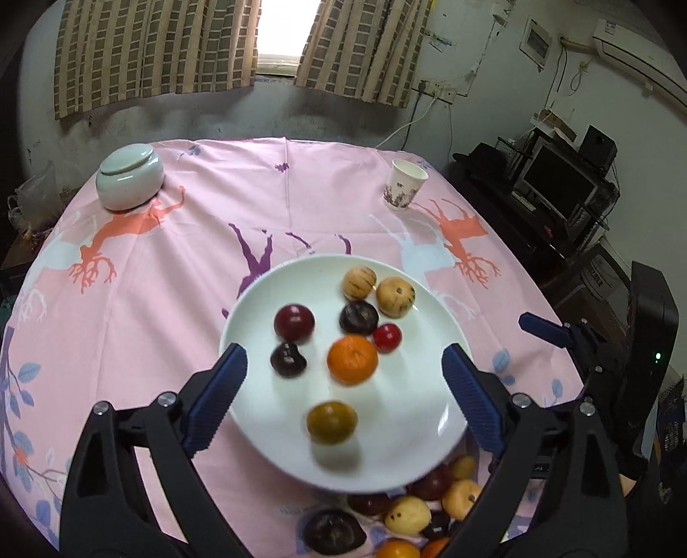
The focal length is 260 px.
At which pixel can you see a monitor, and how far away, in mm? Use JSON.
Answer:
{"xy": [558, 180], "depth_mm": 1012}

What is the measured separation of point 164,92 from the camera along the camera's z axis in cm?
59.9

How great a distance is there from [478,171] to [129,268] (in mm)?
1331

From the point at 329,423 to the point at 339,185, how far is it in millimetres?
428

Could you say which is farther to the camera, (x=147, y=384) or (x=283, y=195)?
(x=283, y=195)

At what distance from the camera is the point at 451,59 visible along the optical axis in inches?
33.28

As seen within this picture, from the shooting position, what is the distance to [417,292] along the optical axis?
314mm

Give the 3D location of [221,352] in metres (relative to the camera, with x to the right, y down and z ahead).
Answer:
(-0.104, 0.069, 0.202)

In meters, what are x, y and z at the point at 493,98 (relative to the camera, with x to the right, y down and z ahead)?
(0.808, -0.936, 1.020)

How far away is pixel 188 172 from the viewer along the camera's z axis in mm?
422

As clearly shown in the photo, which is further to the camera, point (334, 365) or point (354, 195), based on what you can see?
point (354, 195)

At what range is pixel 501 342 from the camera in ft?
1.035

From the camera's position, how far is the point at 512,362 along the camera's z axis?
295mm

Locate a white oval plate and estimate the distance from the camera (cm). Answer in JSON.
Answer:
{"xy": [258, 326], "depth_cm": 24.7}

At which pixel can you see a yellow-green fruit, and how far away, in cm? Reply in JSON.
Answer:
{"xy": [332, 422], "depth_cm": 17.8}

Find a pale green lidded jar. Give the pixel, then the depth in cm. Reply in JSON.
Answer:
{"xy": [130, 176], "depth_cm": 29.6}

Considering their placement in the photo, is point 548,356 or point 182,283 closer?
point 182,283

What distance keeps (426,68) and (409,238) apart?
99.7 cm

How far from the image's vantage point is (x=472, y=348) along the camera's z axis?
305 millimetres

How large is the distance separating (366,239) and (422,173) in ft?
0.620

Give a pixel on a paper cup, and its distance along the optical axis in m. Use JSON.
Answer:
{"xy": [404, 190], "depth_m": 0.450}

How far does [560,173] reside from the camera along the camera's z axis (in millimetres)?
993

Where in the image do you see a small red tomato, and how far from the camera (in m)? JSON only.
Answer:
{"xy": [387, 337], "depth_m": 0.256}
